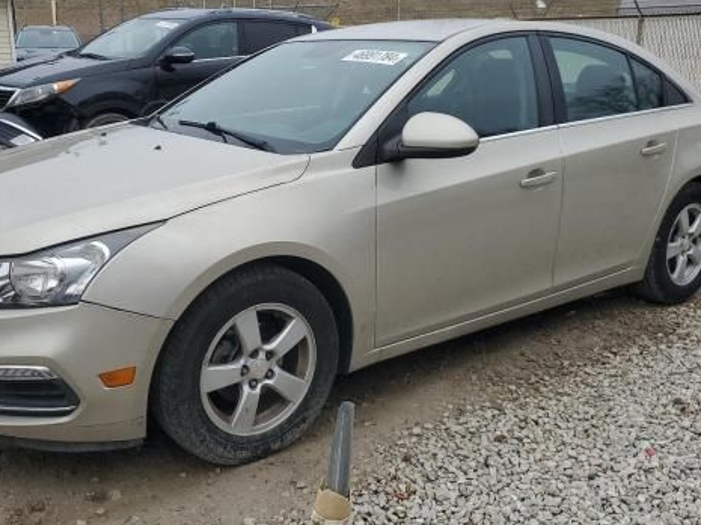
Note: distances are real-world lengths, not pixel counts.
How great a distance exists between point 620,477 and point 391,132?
63.9 inches

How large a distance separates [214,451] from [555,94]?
95.6 inches

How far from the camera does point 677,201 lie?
15.0 feet

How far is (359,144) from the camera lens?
3.19 metres

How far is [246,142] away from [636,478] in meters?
2.04

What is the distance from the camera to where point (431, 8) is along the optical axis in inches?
1801

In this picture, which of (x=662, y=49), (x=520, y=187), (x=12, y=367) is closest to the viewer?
(x=12, y=367)

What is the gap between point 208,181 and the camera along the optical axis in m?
2.88

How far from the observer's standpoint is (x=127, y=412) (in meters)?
2.66

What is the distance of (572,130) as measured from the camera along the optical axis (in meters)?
3.96

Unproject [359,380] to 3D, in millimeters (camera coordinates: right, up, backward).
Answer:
(42, -567, -3771)

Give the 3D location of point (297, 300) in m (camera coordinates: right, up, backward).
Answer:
(-0.20, -0.15, -2.96)

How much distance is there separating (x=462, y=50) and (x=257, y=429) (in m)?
1.96

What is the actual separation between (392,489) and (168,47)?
6361 millimetres

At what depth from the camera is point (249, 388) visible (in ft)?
9.57

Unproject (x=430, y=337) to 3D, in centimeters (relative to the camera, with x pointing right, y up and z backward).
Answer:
(36, -33, -352)

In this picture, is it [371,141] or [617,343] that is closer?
[371,141]

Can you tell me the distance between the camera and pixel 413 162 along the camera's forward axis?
10.8 ft

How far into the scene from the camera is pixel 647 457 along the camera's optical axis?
3.16m

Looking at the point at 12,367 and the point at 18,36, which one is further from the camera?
the point at 18,36

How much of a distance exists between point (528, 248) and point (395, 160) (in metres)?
0.92

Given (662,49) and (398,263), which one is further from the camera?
(662,49)

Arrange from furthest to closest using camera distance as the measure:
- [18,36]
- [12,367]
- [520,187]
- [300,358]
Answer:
[18,36] > [520,187] > [300,358] > [12,367]
